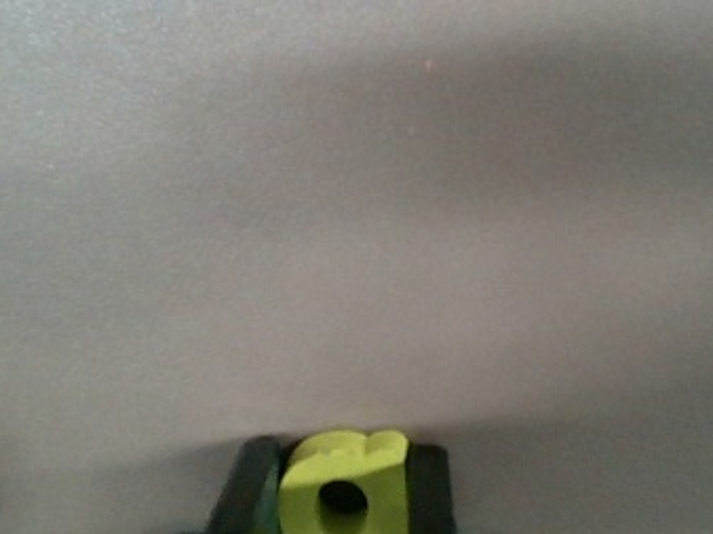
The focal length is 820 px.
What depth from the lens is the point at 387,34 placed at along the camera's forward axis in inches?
5.40

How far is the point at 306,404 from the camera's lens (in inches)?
6.26

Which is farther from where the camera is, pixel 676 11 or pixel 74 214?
pixel 74 214

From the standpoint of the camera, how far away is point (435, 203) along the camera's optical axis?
5.71 inches

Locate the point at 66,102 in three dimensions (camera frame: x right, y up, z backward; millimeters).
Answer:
(-52, 29, -146)

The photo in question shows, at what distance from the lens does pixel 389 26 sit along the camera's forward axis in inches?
5.38

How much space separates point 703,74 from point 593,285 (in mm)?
42

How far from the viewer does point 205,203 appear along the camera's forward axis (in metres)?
0.15

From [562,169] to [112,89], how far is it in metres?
0.08

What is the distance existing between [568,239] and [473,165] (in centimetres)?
2.2

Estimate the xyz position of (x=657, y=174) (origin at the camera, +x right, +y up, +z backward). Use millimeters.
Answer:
(53, 16, -140)

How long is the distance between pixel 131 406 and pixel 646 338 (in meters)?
0.10

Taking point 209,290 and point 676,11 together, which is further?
point 209,290

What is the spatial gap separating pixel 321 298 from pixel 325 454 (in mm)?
29

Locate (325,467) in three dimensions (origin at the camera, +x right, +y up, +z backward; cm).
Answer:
(-0.5, -3.7, -15.5)

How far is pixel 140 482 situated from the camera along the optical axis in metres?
0.17

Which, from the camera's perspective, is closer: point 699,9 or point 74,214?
point 699,9

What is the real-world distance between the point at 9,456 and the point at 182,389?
1.53 inches

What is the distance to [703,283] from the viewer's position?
0.14 m

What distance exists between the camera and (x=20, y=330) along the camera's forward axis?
0.16 m

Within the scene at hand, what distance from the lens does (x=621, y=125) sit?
0.452 ft
